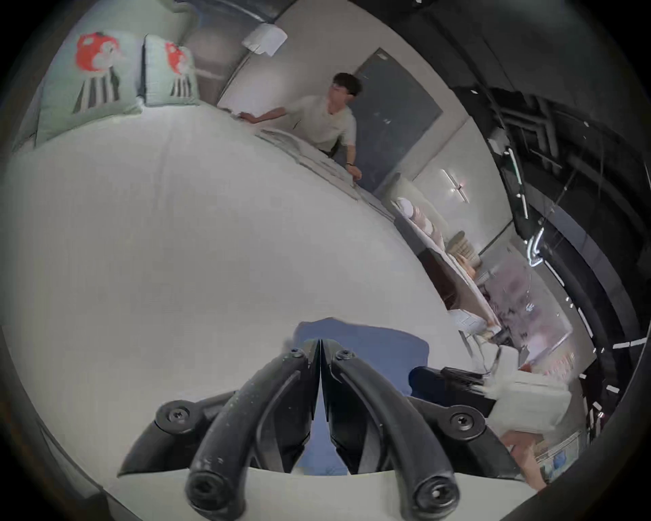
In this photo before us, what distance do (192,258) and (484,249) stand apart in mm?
6329

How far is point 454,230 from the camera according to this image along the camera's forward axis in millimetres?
3816

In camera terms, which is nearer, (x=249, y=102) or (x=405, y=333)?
(x=405, y=333)

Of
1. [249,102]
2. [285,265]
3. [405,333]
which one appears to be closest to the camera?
[285,265]

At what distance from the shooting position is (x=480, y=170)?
284.4 centimetres

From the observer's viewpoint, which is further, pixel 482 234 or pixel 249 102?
pixel 482 234

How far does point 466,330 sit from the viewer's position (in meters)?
2.137

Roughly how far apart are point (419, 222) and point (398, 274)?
2688 mm

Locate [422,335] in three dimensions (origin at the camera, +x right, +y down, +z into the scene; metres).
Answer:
(0.244, 0.191, 0.423)

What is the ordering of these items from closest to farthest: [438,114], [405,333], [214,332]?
[214,332] → [405,333] → [438,114]

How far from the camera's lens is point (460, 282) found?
188.9 cm

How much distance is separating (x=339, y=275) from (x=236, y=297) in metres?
0.210

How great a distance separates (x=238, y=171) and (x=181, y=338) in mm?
405

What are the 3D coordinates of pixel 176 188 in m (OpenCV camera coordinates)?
(-0.245, -0.118, 0.240)

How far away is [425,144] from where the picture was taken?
2548 mm

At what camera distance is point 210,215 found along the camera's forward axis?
0.835 feet

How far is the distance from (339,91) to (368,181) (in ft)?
6.588

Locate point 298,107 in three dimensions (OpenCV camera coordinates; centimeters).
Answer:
(-20.9, -114.6, 114.1)

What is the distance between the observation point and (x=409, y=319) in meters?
0.433

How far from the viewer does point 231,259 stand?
9.09 inches

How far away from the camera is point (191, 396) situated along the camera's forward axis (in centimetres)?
10.3

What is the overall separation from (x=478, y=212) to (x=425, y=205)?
1.843 metres
